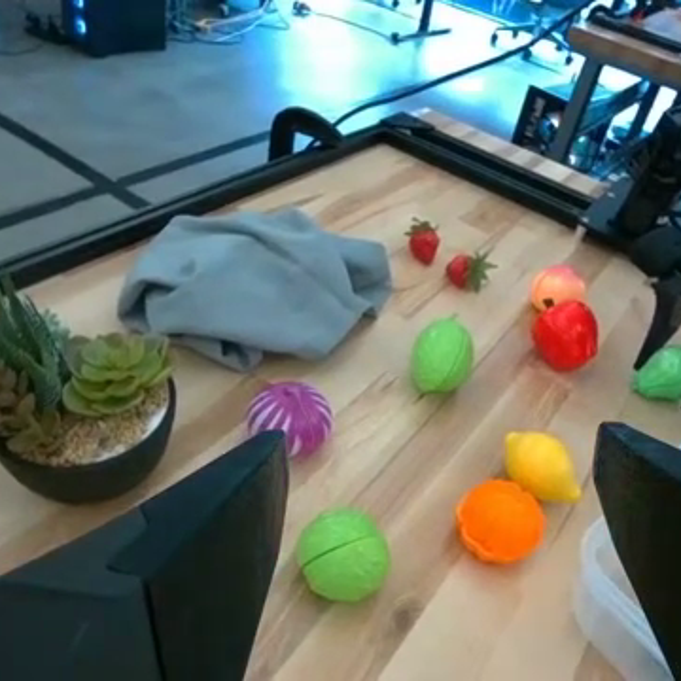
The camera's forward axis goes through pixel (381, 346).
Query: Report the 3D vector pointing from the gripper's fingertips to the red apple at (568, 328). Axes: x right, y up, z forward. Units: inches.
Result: 5.8, 1.4, 16.3
